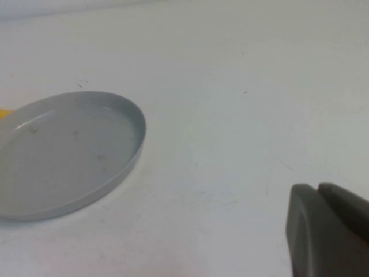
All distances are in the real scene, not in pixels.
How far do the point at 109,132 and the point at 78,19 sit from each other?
0.350 m

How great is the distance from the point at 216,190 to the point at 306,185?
77mm

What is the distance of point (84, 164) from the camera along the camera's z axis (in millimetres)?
353

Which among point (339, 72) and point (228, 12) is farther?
point (228, 12)

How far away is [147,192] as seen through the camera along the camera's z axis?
31.8 cm

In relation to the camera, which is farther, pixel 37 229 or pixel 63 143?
pixel 63 143

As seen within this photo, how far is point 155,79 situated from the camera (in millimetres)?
462

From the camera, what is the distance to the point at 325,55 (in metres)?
0.470

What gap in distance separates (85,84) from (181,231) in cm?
27.0

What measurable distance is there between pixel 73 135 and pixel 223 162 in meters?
0.171

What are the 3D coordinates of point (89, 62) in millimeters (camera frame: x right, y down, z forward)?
(-138, -123, 516)

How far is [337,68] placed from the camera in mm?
443

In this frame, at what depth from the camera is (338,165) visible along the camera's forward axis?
1.050 feet

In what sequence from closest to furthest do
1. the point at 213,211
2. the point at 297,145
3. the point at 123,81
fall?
1. the point at 213,211
2. the point at 297,145
3. the point at 123,81

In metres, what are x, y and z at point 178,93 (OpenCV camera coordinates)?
(-0.006, -0.066, 0.434)

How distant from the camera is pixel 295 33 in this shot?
52.4cm

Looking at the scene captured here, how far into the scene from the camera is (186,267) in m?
0.260
